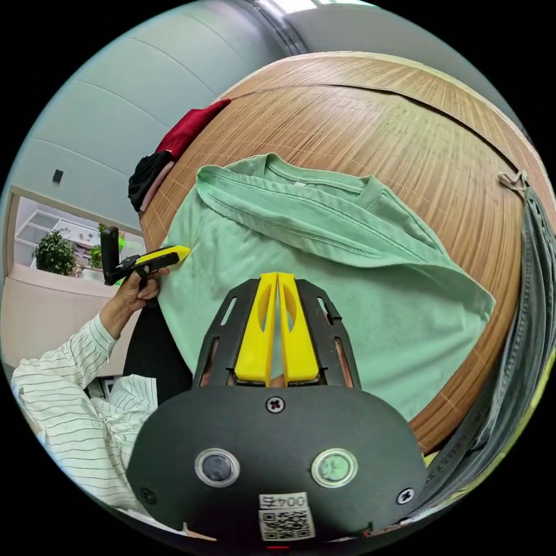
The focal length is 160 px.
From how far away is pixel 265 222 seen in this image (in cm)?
25.9

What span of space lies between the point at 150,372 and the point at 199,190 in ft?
1.72

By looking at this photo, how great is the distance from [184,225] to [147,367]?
0.41m

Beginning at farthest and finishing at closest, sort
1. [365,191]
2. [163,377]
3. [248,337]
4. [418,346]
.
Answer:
[163,377]
[365,191]
[418,346]
[248,337]

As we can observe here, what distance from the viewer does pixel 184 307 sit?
306mm

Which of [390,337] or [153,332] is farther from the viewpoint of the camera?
[153,332]

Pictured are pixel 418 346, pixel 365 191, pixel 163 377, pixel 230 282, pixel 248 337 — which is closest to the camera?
pixel 248 337

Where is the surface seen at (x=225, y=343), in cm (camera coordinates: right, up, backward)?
(-2.6, -2.9, -7.0)

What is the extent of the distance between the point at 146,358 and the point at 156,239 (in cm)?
38.9

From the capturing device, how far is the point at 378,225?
0.19 m

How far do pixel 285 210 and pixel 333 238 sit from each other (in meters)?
0.09

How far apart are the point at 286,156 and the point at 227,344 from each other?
0.35 meters

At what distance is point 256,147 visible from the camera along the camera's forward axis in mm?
314

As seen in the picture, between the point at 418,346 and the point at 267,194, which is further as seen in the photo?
the point at 267,194

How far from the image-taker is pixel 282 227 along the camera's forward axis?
9.54 inches

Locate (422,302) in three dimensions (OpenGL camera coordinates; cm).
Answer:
(17.6, -2.7, -15.1)

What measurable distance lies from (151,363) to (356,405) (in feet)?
1.74

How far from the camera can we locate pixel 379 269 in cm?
18.1

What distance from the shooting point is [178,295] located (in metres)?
0.32

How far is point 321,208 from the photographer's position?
224 mm

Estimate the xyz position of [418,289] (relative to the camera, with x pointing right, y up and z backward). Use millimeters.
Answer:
(172, -11, -156)

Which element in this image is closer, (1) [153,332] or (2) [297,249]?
(2) [297,249]

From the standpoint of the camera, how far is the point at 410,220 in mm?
169
